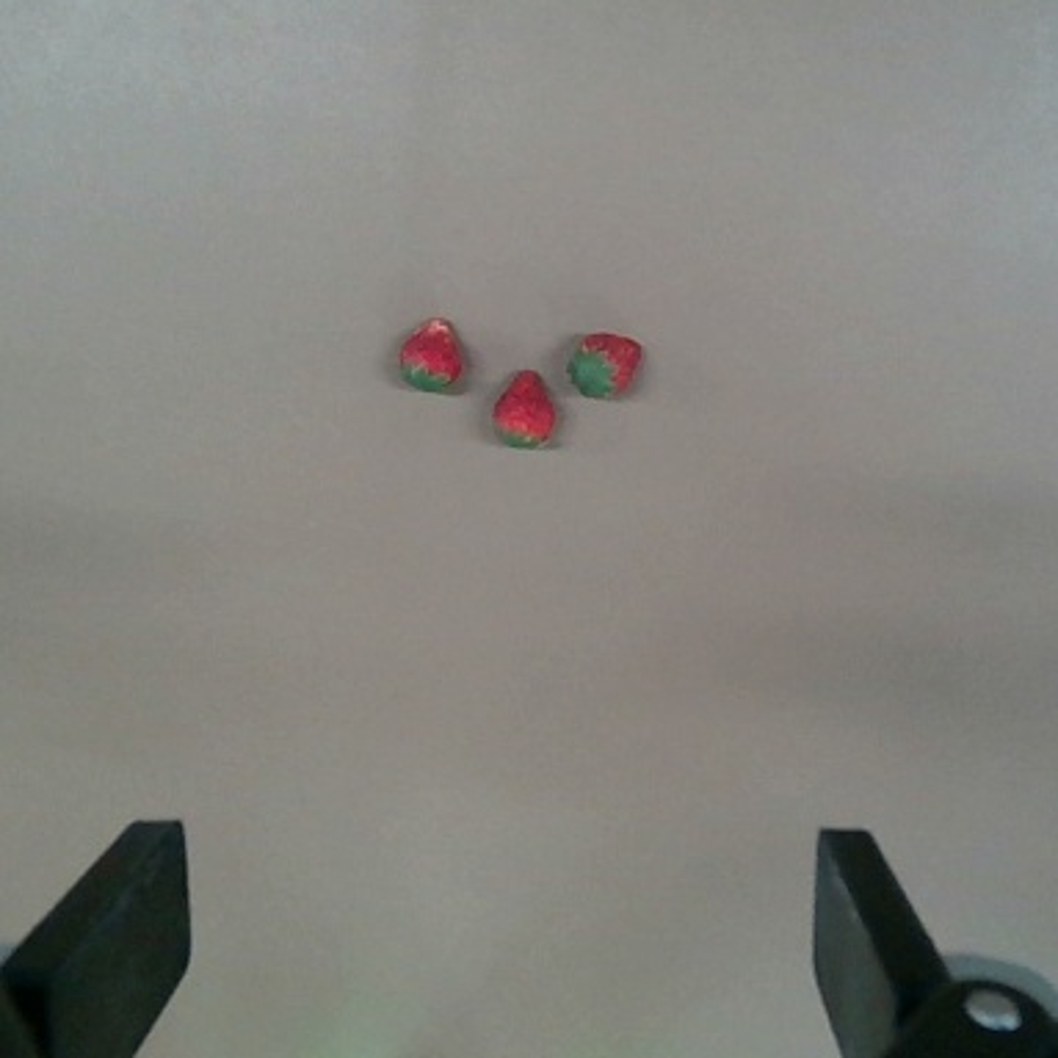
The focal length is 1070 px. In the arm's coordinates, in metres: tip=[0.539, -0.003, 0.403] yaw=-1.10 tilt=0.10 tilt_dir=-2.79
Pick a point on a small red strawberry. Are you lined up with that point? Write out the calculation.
Small red strawberry: pixel (523, 410)
Spot straight below the gripper: (561, 409)
Error right in the picture ≈ -0.019 m
Error up in the picture ≈ 0.003 m
Picture right, in the arm's axes = (cos(yaw), sin(yaw)) = (cos(-1.10), sin(-1.10)) = (0.454, -0.891)
Picture up, in the arm's axes = (-sin(yaw), cos(yaw)) = (0.891, 0.454)
Move = error right × picture right + error up × picture up = -0.019 × (0.454, -0.891) + 0.003 × (0.891, 0.454) = (-0.006, 0.018) m
Target = tip + move = (0.539, -0.003) + (-0.006, 0.018) = (0.533, 0.015) m
Distance to move = √((-0.006)² + 0.018²) = 0.019 m
Lined up (within 0.02 m)? 0.019 < 0.02, so yes
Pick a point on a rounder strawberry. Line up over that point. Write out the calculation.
Rounder strawberry: pixel (603, 363)
Spot straight below the gripper: (561, 409)
Error right in the picture ≈ 0.022 m
Error up in the picture ≈ 0.027 m
Picture right, in the arm's axes = (cos(yaw), sin(yaw)) = (cos(-1.10), sin(-1.10)) = (0.454, -0.891)
Picture up, in the arm's axes = (-sin(yaw), cos(yaw)) = (0.891, 0.454)
Move = error right × picture right + error up × picture up = 0.022 × (0.454, -0.891) + 0.027 × (0.891, 0.454) = (0.034, -0.007) m
Target = tip + move = (0.539, -0.003) + (0.034, -0.007) = (0.573, -0.010) m
Distance to move = √(0.034² + (-0.007)²) = 0.035 m
Lined up before moving (within 0.02 m)? 0.035 ≥ 0.02, so no
